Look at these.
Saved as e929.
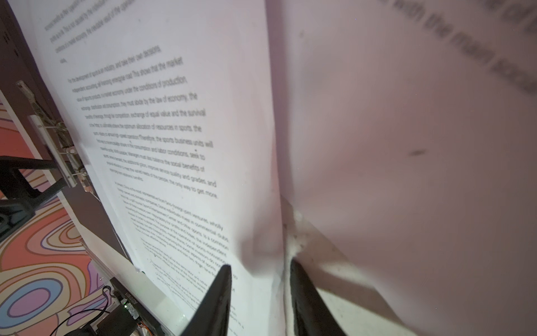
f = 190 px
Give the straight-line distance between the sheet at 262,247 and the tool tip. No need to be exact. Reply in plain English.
From the fingertips, the distance to the sheet at 262,247 comes to 13 mm.
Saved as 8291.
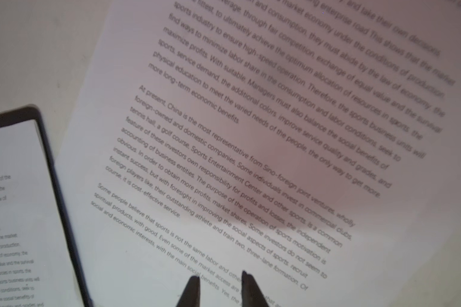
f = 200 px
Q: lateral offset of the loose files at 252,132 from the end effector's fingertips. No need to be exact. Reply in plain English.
The sideways correction needed to align the end effector with the loose files at 252,132 is 20 mm to the right.
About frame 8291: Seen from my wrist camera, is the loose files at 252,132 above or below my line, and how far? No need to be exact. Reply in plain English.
The TCP, moving up or down in the tool frame to center on the loose files at 252,132, needs to go 55 mm up.
